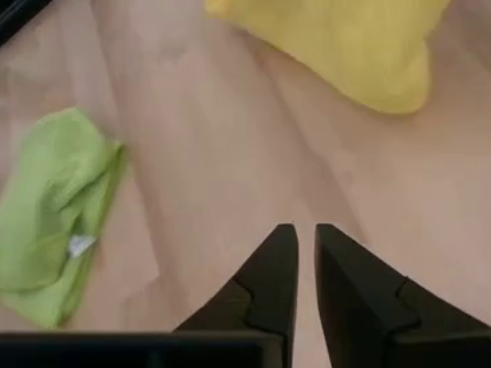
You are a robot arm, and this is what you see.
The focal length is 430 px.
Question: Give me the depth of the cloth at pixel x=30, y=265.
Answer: about 33.7 cm

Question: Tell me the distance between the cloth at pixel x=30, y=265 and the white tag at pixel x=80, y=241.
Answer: about 4.4 cm

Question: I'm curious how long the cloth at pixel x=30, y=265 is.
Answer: about 16.3 cm

